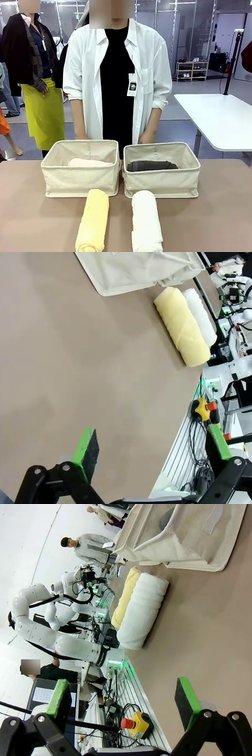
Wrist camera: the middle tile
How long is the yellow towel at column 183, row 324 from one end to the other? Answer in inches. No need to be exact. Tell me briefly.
My estimate is 9 inches.

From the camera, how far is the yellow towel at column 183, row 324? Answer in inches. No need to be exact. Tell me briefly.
The yellow towel at column 183, row 324 sits about 19 inches away.

